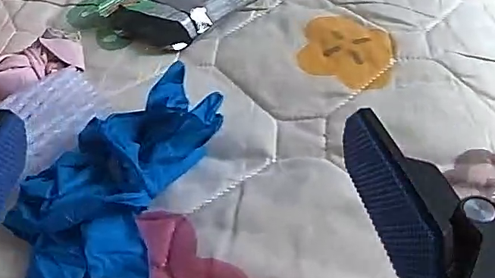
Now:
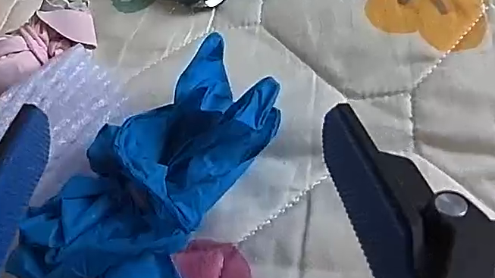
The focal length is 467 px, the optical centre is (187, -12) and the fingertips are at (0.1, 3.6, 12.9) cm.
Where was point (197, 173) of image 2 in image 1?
[160, 154]
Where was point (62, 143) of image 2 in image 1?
[57, 132]
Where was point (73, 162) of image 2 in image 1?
[67, 143]
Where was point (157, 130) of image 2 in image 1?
[132, 124]
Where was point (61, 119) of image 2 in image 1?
[56, 116]
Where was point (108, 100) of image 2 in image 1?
[94, 104]
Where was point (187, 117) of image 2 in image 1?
[154, 117]
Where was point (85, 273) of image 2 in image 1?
[72, 218]
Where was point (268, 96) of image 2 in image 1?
[215, 103]
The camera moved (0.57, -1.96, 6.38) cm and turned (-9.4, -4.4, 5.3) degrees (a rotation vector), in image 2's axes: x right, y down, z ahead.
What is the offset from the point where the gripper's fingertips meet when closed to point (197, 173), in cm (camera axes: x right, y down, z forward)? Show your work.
In image 1: (160, 154)
Lens distortion: large, but it mostly cancels out here
Without the rotation = (160, 154) rotated by (9.4, 4.4, -5.3) degrees = (208, 72)
Disparity in y = 72 - 173 = -101 px
Pixels from centre = 72 - (-12) = 84 px
Depth = (focal length * move down - pixels from centre * move ahead) / disparity = (467 * (-1.96) - 84 * 6.38) / (-101) = (-915.32 - 535.92) / (-101) = -1451.24 / (-101) = 14.4 cm
Right of the camera ~ 0.3 cm
Down from the camera ~ 6.0 cm
Offset = (right, down, depth) - fingertips = (0.3, 6.0, 14.4) - (0.1, 3.6, 12.9) = (0.2, 2.4, 1.5) cm
Is that point where the fingertips would close? no
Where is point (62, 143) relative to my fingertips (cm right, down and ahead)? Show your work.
In image 1: (57, 132)
Lens distortion: large, but it mostly cancels out here
Without the rotation = (57, 132) rotated by (9.4, 4.4, -5.3) degrees = (109, 59)
Disparity in y = 59 - 143 = -84 px
Pixels from centre = 59 - (-12) = 71 px
Depth = (focal length * move down - pixels from centre * move ahead) / disparity = (467 * (-1.96) - 71 * 6.38) / (-84) = (-915.32 - 452.98) / (-84) = -1368.3 / (-84) = 16.3 cm
Right of the camera ~ -4.7 cm
Down from the camera ~ 5.8 cm
Offset = (right, down, depth) - fingertips = (-4.7, 5.8, 16.3) - (0.1, 3.6, 12.9) = (-4.8, 2.2, 3.4) cm
Is that point where the fingertips would close? no
